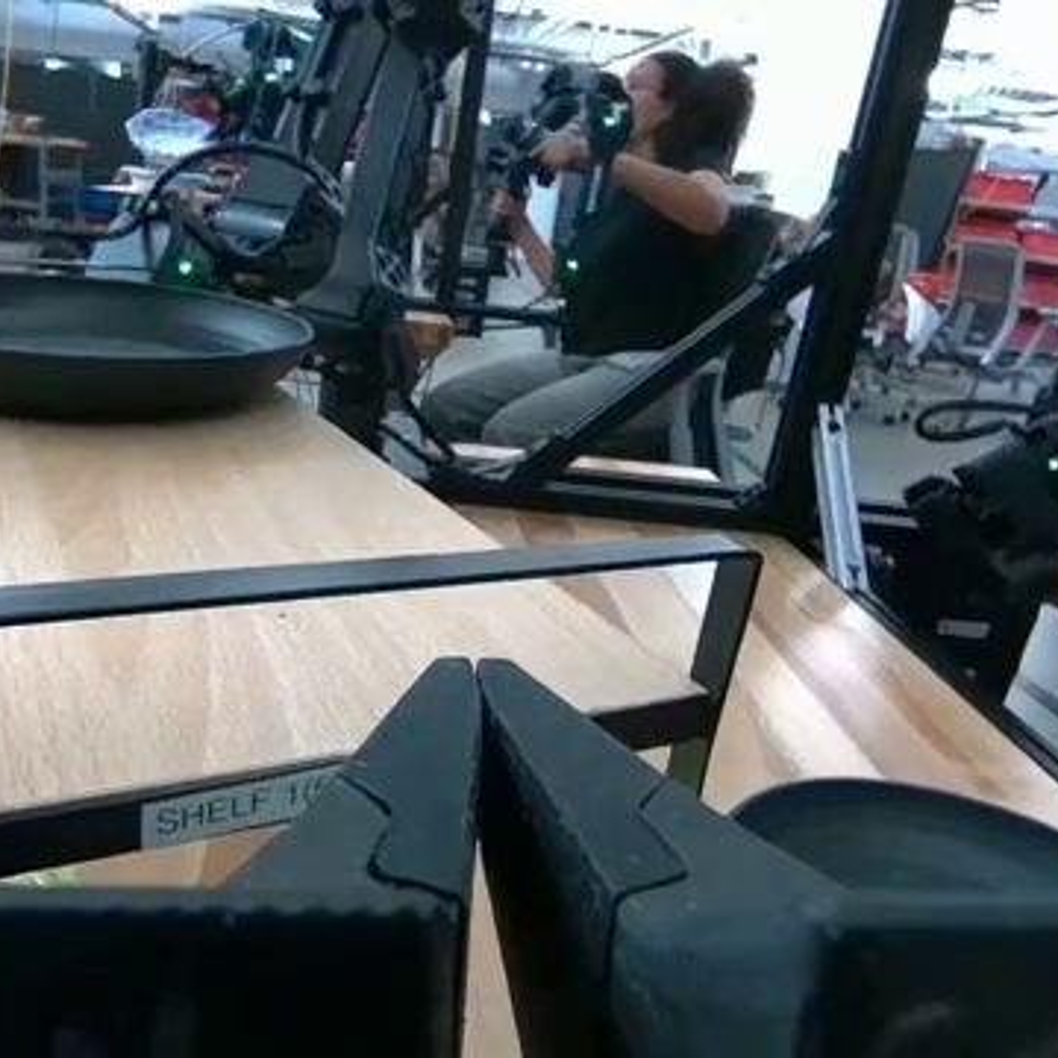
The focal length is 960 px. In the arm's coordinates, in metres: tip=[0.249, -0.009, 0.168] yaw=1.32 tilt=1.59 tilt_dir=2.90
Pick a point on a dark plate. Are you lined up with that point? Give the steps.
Dark plate: pixel (921, 839)
Going straight down, the gripper lands: below the picture
Error right in the picture ≈ 0.223 m
Error up in the picture ≈ 0.235 m
Picture right, in the arm's axes = (cos(yaw), sin(yaw)) = (cos(1.32), sin(1.32)) = (0.248, 0.969)
Picture up, in the arm's axes = (-sin(yaw), cos(yaw)) = (-0.969, 0.248)
Move = error right × picture right + error up × picture up = 0.223 × (0.248, 0.969) + 0.235 × (-0.969, 0.248) = (-0.172, 0.274) m
New position = tip + move = (0.249, -0.009) + (-0.172, 0.274) = (0.077, 0.265) m
Distance to move = √((-0.172)² + 0.274²) = 0.324 m
Lined up (within 0.02 m)? 0.324 ≥ 0.02, so no
